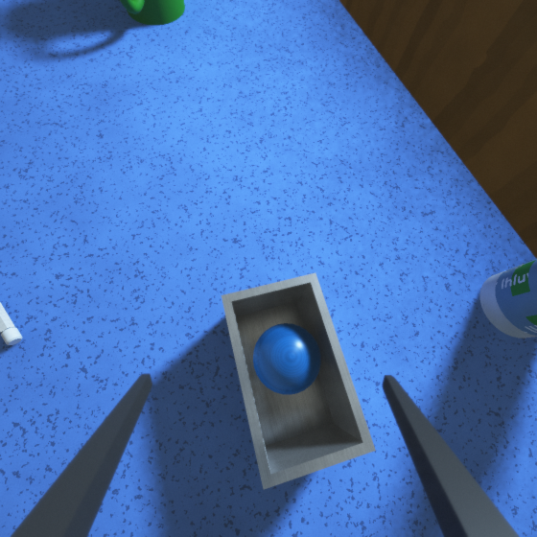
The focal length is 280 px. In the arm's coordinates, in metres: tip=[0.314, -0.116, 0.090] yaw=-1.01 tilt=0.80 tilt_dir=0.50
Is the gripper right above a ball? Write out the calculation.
Ball: at (287, 359)
Spot straight below the gripper: (258, 374)
Offset right in the image: about 0.015 m
Offset up in the image: about 0.008 m
Image right, in the arm's axes = (cos(yaw), sin(yaw)) = (cos(-1.01), sin(-1.01)) = (0.532, -0.847)
Image up, in the arm's axes = (-sin(yaw), cos(yaw)) = (0.847, 0.532)
Move = offset right * image right + offset up * image up = 0.015 * (0.532, -0.847) + 0.008 * (0.847, 0.532) = (0.015, -0.008) m
Goal = tip + move = (0.314, -0.116) + (0.015, -0.008) = (0.329, -0.124) m
Length of the move = sqrt(0.015^2 + (-0.008)^2) = 0.017 m
Lined up (within 0.02 m)? 0.017 < 0.02, so yes
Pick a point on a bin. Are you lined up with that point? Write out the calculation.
Bin: at (307, 415)
Spot straight below the gripper: (258, 374)
Offset right in the image: about 0.033 m
Offset up in the image: about -0.026 m
Image right, in the arm's axes = (cos(yaw), sin(yaw)) = (cos(-1.01), sin(-1.01)) = (0.532, -0.847)
Image up, in the arm's axes = (-sin(yaw), cos(yaw)) = (0.847, 0.532)
Move = offset right * image right + offset up * image up = 0.033 * (0.532, -0.847) + (-0.026) * (0.847, 0.532) = (-0.004, -0.042) m
Goal = tip + move = (0.314, -0.116) + (-0.004, -0.042) = (0.310, -0.158) m
Length of the move = sqrt((-0.004)^2 + (-0.042)^2) = 0.042 m
Lined up (within 0.02 m)? 0.042 >= 0.02, so no
